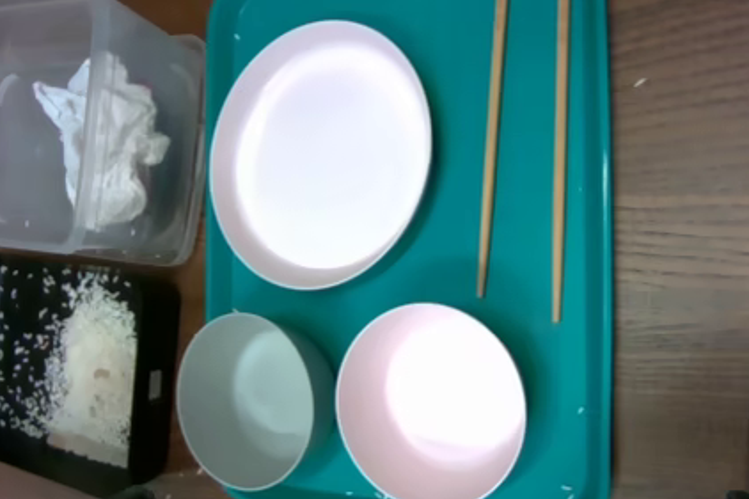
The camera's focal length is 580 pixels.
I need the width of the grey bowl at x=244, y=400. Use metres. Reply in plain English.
The breadth of the grey bowl at x=244, y=400 is about 0.112 m.
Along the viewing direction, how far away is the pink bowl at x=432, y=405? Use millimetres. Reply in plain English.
The pink bowl at x=432, y=405 has a depth from the camera of 372 mm.
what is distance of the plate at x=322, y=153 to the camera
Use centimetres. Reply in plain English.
The distance from the camera to the plate at x=322, y=153 is 41.4 cm.
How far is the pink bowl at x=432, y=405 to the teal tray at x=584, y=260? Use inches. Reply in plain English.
The distance separating the pink bowl at x=432, y=405 and the teal tray at x=584, y=260 is roughly 5.2 in.
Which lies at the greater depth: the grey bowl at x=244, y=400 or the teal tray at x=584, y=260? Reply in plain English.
Of the grey bowl at x=244, y=400 and the teal tray at x=584, y=260, the camera is farther from the grey bowl.
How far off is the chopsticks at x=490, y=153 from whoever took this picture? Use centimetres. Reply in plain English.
The camera is separated from the chopsticks at x=490, y=153 by 36.1 cm.
